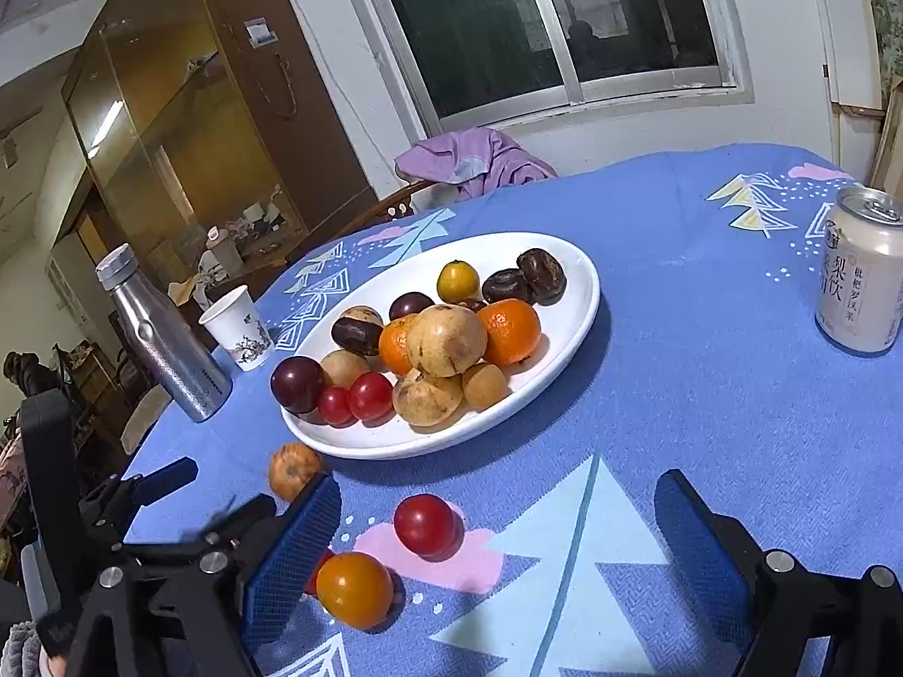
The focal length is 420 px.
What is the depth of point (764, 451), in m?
0.179
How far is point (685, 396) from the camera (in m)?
0.223
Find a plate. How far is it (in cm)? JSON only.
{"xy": [565, 319], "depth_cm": 29.2}
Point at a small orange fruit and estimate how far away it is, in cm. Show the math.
Position in the image: (513, 326)
Edges: (506, 299), (514, 363)
Span in the image = √((514 - 506)² + (363 - 299)²) = 64 px
True span ≈ 4.0 cm
Distance from the camera = focal length × true span / span in the image = 420 × 4.0 / 64 = 26.2 cm
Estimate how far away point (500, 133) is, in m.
1.016
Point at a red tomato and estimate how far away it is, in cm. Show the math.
Position in the image: (370, 392)
Edges: (370, 371), (370, 421)
Span in the image = 421 - 371 = 50 px
True span ≈ 3.3 cm
Distance from the camera = focal length × true span / span in the image = 420 × 3.3 / 50 = 27.7 cm
